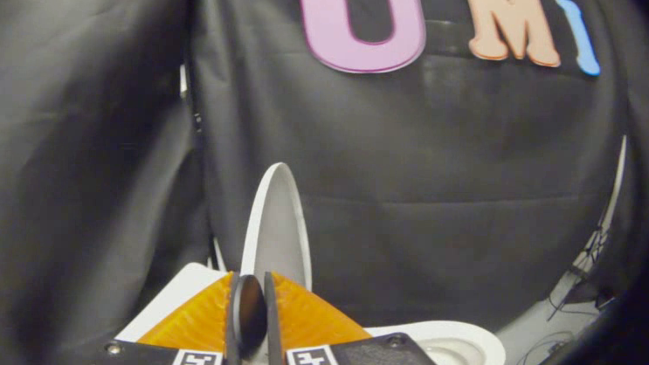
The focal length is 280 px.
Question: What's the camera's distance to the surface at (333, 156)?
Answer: The surface at (333, 156) sits about 554 millimeters away.

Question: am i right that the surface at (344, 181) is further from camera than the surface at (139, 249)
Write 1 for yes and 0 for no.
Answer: 1

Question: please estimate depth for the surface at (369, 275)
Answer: 607 millimeters or so.

